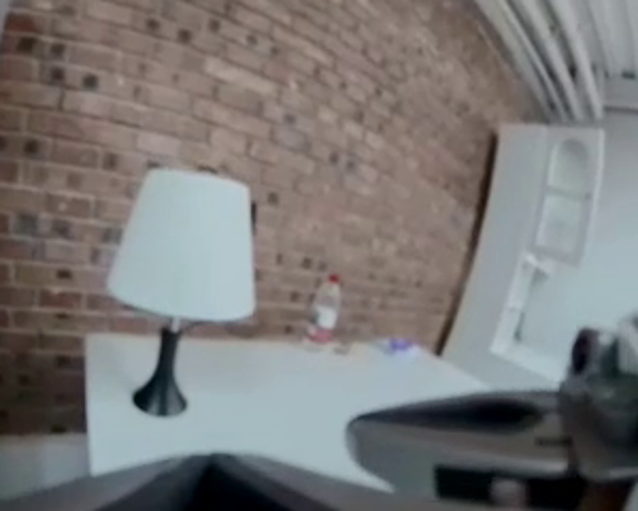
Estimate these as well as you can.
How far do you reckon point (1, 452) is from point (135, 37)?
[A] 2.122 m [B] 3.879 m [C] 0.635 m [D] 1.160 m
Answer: [D]
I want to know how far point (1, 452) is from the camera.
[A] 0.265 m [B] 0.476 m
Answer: [B]
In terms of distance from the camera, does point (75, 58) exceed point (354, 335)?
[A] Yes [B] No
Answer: [B]
